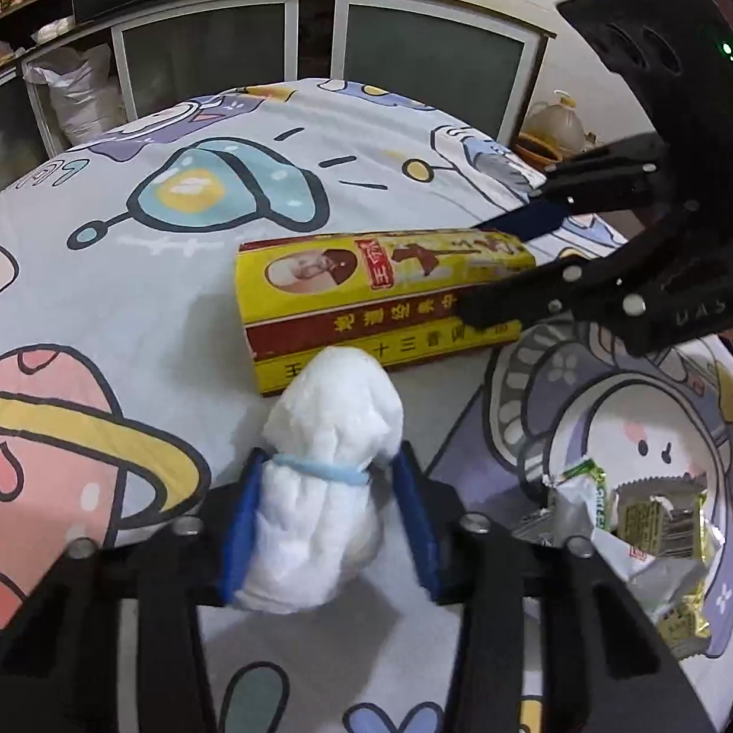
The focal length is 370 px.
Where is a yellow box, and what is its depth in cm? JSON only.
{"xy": [377, 287], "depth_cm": 12.5}
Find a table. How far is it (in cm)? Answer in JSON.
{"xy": [93, 293], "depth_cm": 16.2}
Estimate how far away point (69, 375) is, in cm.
13.6
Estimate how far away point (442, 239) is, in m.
0.14
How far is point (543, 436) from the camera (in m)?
0.14
